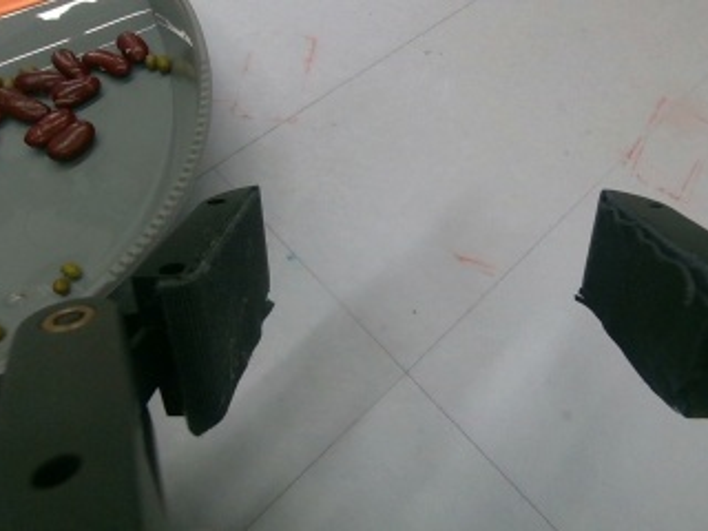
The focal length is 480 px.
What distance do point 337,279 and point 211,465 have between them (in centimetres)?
6.1

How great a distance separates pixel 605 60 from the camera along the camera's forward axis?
188mm

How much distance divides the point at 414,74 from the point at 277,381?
12.3 centimetres

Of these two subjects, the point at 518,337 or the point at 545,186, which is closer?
the point at 518,337

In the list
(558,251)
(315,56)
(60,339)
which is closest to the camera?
(60,339)

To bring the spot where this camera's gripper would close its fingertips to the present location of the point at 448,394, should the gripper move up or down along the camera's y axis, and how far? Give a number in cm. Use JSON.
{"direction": "down", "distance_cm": 4.1}

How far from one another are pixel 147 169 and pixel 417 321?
101 mm

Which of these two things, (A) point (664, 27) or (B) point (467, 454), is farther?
(A) point (664, 27)

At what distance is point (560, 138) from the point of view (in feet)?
0.562

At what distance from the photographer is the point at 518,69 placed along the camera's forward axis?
0.605 feet

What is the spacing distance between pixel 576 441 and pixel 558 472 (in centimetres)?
1.0

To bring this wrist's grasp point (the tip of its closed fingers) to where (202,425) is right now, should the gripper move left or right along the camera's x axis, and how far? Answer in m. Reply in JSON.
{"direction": "left", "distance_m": 0.040}

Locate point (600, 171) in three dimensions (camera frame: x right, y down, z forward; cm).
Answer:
(8.9, -3.4, 16.6)

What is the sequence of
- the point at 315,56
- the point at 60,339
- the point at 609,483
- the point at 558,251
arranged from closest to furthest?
the point at 60,339
the point at 609,483
the point at 558,251
the point at 315,56

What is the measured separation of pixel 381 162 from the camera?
16.5 cm

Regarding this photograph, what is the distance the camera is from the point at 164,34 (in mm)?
186

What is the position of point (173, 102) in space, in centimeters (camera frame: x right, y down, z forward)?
(-6.3, -5.7, 17.4)

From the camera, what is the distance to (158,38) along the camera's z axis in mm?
186

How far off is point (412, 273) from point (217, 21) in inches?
4.98

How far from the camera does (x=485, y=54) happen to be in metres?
0.187

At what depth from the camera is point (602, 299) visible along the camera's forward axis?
0.317 ft

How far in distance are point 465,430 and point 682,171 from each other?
0.415ft

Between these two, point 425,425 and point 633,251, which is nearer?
point 633,251

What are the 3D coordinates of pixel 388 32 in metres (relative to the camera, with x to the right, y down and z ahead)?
(0.014, -0.093, 0.190)

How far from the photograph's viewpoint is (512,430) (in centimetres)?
13.0

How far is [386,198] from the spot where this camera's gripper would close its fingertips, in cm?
5.6

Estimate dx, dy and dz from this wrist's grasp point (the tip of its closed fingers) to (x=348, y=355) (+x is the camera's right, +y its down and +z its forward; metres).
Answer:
(-0.016, 0.030, 0.032)
